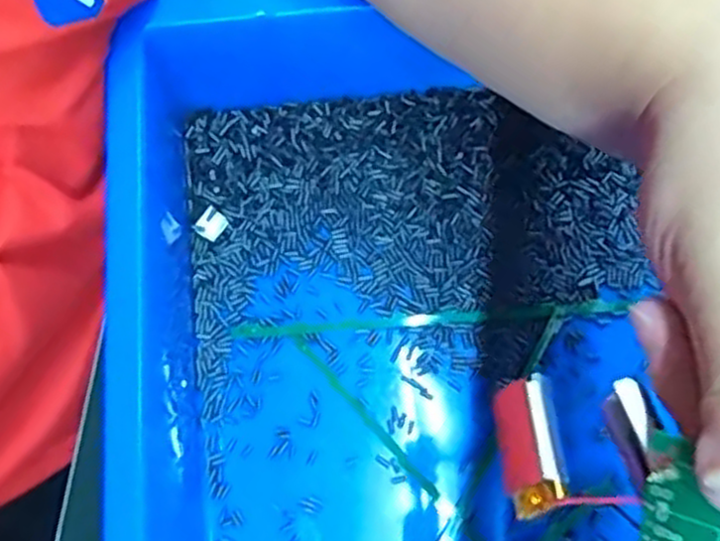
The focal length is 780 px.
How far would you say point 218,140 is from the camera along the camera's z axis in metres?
0.35

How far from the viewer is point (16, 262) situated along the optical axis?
10.26 inches

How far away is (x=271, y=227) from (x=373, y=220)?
0.148 feet

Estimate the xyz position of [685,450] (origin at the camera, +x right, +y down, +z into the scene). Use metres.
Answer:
(0.063, 0.034, 0.155)

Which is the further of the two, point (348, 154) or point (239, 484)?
point (348, 154)

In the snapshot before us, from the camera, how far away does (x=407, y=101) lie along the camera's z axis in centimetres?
35.3

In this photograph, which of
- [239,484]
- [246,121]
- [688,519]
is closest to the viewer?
[688,519]

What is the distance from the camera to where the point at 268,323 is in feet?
1.09

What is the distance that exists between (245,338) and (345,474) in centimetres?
7.0

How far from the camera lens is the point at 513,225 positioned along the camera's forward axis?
34.5 centimetres

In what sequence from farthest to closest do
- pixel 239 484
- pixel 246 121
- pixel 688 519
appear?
pixel 246 121, pixel 239 484, pixel 688 519

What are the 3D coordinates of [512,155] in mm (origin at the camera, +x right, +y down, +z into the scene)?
(68, -52, 351)

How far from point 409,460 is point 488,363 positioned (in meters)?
0.05

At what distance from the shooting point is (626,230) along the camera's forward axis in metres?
0.35

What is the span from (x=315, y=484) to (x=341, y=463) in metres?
0.01

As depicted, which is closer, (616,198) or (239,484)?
(239,484)

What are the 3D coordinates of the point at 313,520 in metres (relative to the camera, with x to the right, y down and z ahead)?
(-0.019, 0.099, 0.313)

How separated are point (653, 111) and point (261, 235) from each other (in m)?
0.19

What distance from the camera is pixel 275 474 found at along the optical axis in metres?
0.32

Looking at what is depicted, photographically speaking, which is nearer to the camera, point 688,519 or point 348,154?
point 688,519

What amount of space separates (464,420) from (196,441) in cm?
11.0

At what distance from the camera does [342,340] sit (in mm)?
331

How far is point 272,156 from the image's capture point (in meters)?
0.35
